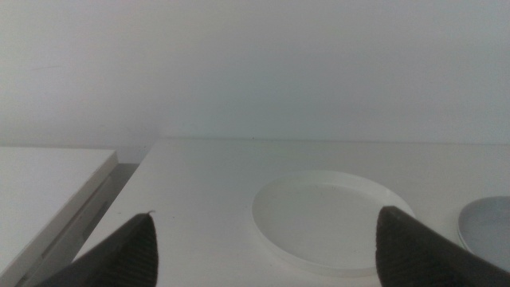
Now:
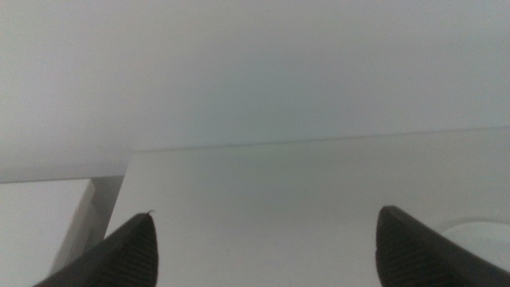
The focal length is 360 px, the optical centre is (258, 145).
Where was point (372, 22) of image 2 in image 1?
[394, 19]
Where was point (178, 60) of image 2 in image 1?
[213, 39]
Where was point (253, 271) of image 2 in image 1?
[264, 223]
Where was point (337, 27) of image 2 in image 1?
[362, 21]
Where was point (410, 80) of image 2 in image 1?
[430, 83]
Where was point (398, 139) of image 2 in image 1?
[418, 146]
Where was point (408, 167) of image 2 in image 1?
[429, 165]
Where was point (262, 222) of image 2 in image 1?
[277, 190]
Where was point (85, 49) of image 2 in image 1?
[132, 21]
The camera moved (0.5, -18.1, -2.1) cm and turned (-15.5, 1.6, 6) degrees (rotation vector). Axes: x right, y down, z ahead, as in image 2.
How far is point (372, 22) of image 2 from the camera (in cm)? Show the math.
In image 1: (394, 19)
Lens distortion: small
With the camera's turn undone = (394, 19) rotated by (15.5, -1.6, -6) degrees = (381, -119)
Shift in y = -119 - 22 = -141 px
Pixels from centre = -119 - 145 = -264 px
Depth = (focal length * move down - pixels from centre * move ahead) / shift = (360 * (-18.1) - (-264) * (-2.1)) / (-141) = (-6516 - 554.4) / (-141) = -7070.4 / (-141) = 50.1 cm
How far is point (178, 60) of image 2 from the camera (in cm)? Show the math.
In image 1: (213, 39)
Lens distortion: small
With the camera's turn undone = (213, 39) rotated by (15.5, -1.6, -6) degrees = (178, -73)
Shift in y = -73 - 60 = -133 px
Pixels from centre = -73 - 145 = -218 px
Depth = (focal length * move down - pixels from centre * move ahead) / shift = (360 * (-18.1) - (-218) * (-2.1)) / (-133) = (-6516 - 457.8) / (-133) = -6973.8 / (-133) = 52.4 cm
